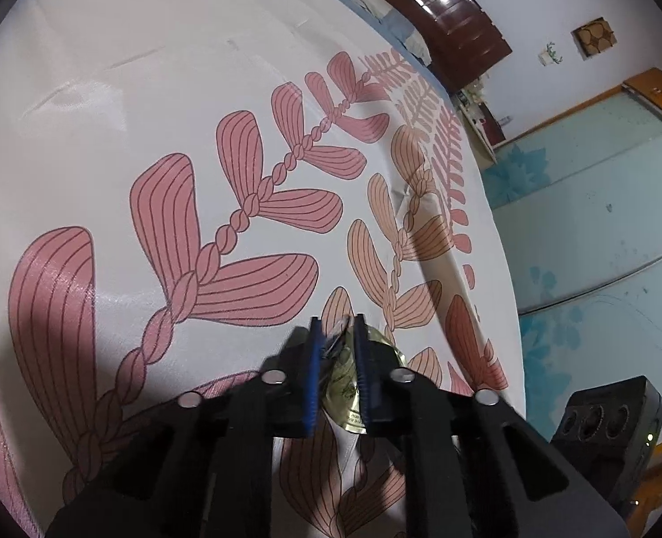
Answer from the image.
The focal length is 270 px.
I need the depth offset of pixel (507, 291) relative to the small gold foil wrapper at (347, 389), please. In m, please. Format: JSON
Answer: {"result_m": 0.28}
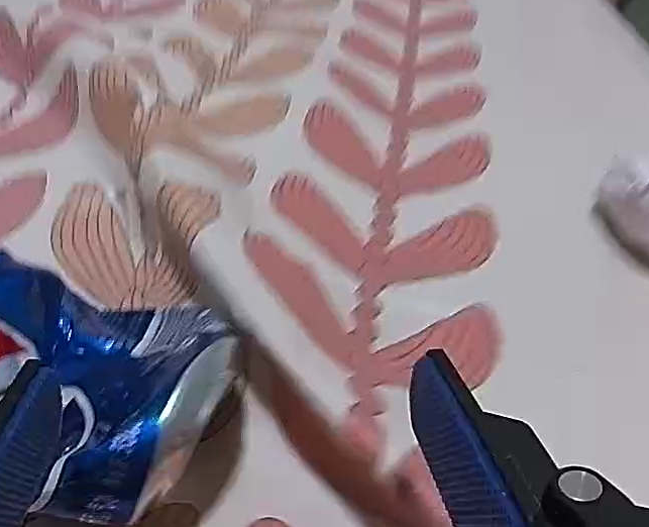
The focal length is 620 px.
I need the depth offset of pixel (330, 81) relative to pixel (390, 482), please. In m, please. Format: JSON
Answer: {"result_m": 0.22}
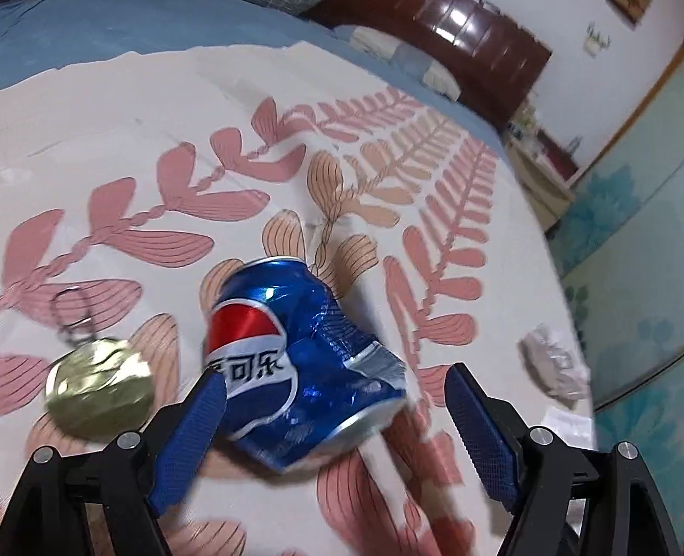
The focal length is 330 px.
I need the depth offset of pixel (311, 18) relative to the bed at (63, 157), please. In m, please. Format: JSON
Answer: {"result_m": 1.12}
